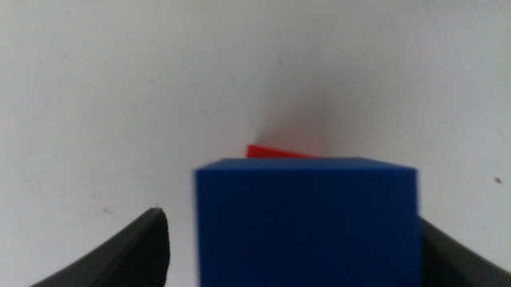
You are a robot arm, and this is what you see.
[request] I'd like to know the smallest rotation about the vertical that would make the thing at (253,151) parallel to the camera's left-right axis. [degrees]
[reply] 0
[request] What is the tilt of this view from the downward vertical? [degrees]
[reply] 1
